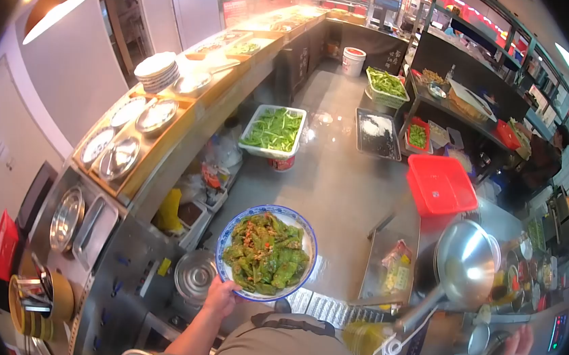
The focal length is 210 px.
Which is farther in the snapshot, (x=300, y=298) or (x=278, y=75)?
(x=278, y=75)

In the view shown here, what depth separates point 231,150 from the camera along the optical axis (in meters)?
1.60

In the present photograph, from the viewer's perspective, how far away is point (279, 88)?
175.6 centimetres

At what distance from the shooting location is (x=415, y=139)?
1.64m

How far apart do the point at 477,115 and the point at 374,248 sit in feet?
4.36

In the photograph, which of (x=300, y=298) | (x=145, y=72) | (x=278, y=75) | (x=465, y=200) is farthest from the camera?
(x=278, y=75)

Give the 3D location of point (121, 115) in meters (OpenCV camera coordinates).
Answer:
(-0.943, -0.379, 0.905)

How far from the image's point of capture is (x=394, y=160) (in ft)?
5.21

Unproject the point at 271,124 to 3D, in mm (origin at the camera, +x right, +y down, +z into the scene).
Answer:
(-97, -411, 1596)

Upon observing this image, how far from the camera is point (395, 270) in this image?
106.3cm

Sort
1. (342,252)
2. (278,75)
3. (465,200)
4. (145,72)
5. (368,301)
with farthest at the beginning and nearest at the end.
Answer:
(278,75)
(342,252)
(368,301)
(145,72)
(465,200)

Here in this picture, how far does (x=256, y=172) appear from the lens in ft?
5.91

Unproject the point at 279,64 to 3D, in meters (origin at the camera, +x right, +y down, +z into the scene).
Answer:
(-0.035, -0.882, 1.458)

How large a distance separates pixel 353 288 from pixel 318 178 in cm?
94.6

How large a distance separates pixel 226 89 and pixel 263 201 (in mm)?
911

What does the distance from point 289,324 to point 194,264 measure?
3.069 ft

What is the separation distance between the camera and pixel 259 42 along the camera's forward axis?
1.34 meters

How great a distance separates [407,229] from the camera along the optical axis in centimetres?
128.2

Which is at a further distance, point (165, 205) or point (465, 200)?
point (165, 205)

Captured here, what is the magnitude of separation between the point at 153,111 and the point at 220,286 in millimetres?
851

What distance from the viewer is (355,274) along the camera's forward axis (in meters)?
1.31

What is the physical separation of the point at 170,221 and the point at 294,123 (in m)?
1.15

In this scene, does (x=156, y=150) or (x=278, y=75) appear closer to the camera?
(x=156, y=150)
